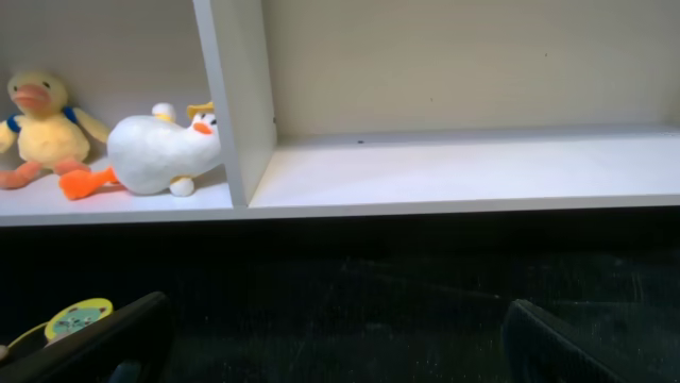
- Check whether the yellow plush duck sits less than 20cm away from the jaw tips. Format: JSON
- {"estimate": false}
